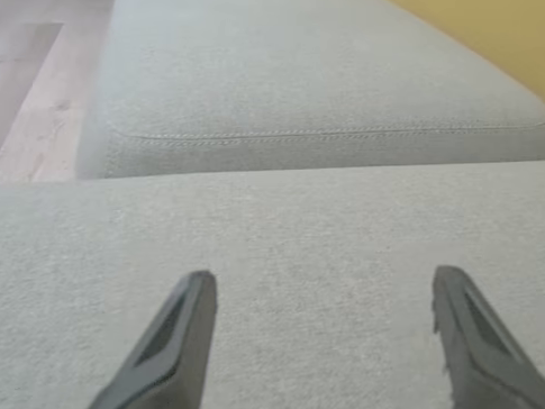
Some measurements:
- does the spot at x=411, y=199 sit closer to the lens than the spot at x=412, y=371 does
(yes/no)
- No.
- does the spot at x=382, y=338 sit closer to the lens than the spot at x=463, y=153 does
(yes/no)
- Yes.
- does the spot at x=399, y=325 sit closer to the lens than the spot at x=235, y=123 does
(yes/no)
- Yes.
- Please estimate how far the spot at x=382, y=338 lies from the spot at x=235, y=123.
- Straight line: 36.1 cm.
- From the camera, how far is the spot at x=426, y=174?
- Estimated at 40.7 cm.
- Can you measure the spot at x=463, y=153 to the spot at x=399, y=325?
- Approximately 39.6 cm.
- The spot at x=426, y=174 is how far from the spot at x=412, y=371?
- They're about 21.3 cm apart.
